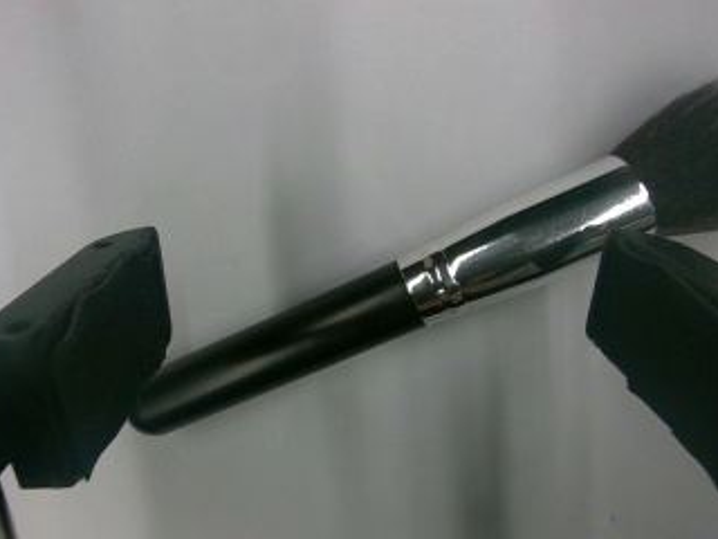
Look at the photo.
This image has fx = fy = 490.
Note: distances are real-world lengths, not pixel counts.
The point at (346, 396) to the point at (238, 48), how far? 0.094 meters
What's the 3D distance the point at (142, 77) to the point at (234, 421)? 0.095 meters
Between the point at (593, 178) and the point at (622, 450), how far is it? 0.072 meters
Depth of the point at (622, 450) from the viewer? 0.127 meters
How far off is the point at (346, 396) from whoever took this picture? 0.131 meters
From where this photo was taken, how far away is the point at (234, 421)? 0.135 meters
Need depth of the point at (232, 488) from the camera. 0.138 meters
